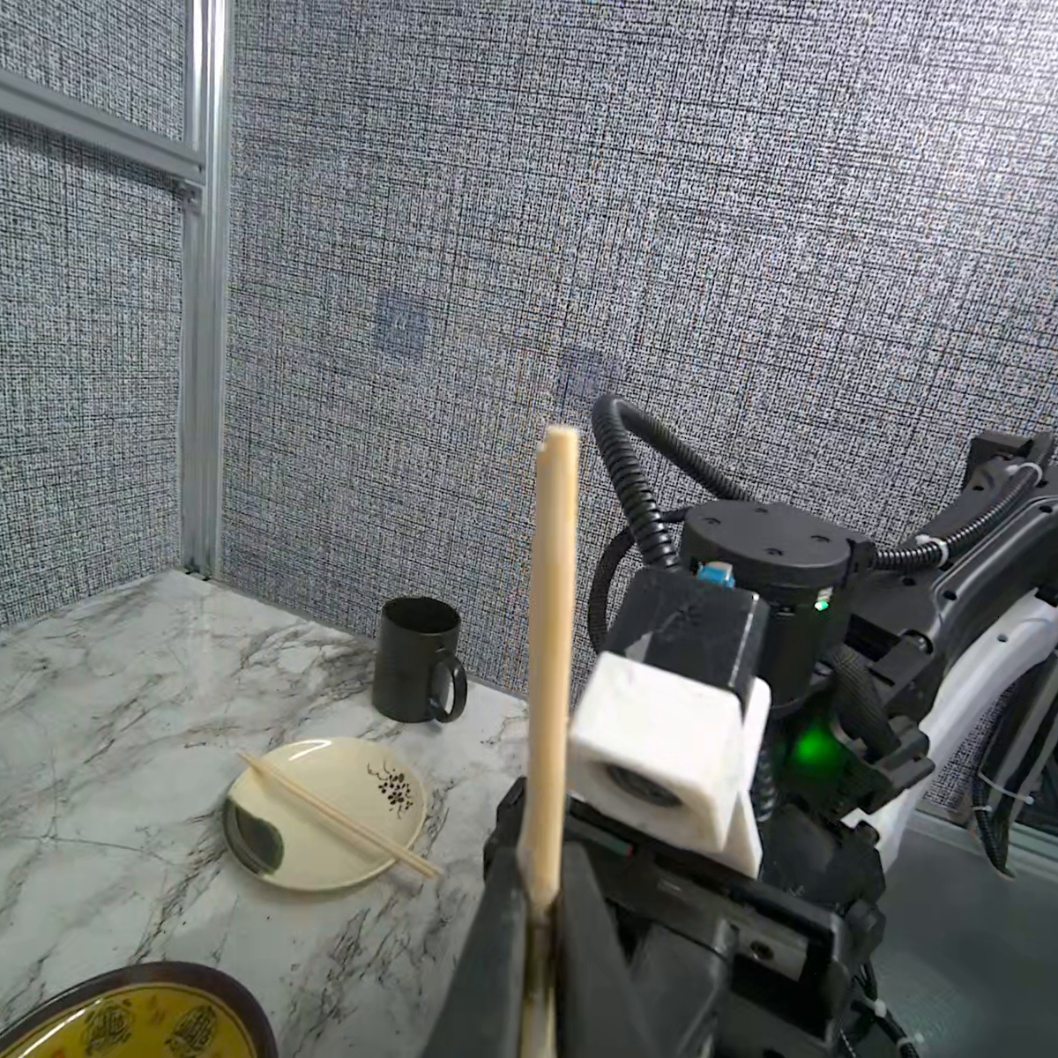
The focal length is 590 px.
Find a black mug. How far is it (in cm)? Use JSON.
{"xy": [411, 699], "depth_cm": 58.0}
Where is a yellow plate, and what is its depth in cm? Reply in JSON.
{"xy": [158, 1008], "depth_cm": 31.6}
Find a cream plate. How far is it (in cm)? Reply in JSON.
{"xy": [281, 839], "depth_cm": 43.0}
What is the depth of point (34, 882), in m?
0.370
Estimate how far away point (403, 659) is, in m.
0.568
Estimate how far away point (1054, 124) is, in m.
0.492
